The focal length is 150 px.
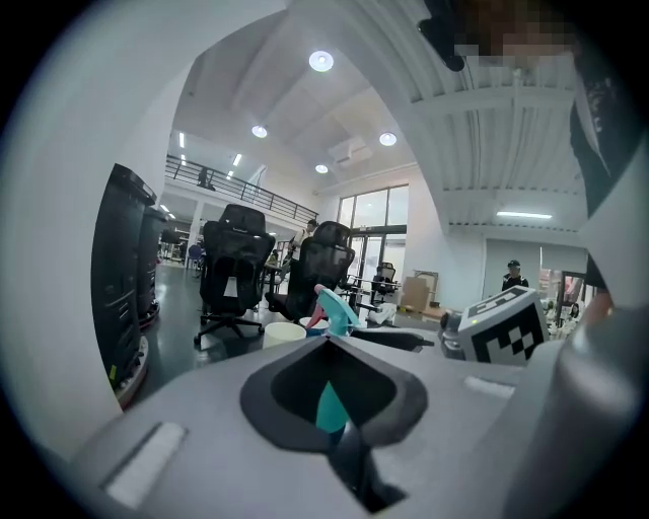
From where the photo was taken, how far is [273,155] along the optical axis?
533.6cm

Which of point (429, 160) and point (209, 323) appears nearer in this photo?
point (209, 323)

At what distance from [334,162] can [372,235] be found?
3214 millimetres

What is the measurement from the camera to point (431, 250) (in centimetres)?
395.9

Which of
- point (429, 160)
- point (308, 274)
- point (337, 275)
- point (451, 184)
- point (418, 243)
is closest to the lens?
point (308, 274)

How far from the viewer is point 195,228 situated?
153.17 inches

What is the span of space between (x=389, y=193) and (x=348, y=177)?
70.83 inches

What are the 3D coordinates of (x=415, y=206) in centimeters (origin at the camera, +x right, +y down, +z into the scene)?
(287.6, -174.8, 440.4)

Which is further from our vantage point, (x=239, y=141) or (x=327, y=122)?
(x=239, y=141)

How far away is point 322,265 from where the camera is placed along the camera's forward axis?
1.117 m

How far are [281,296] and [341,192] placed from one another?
647.6cm

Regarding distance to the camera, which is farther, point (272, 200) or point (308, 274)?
point (272, 200)

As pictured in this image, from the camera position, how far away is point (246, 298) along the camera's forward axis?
1112mm

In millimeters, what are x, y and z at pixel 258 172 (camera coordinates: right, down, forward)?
(-3014, -3868, 5904)

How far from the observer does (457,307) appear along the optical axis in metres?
3.244

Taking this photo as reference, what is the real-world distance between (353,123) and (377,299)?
525.0cm

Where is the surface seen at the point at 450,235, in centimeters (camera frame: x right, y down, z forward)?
(354.6, -69.9, 364.0)

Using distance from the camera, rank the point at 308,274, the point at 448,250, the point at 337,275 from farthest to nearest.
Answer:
the point at 448,250, the point at 337,275, the point at 308,274

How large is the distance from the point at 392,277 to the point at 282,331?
4.125 metres

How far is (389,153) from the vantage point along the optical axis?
166.34 inches

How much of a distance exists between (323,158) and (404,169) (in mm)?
3146

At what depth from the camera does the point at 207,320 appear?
132.3cm

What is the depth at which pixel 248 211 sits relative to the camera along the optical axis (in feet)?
3.180
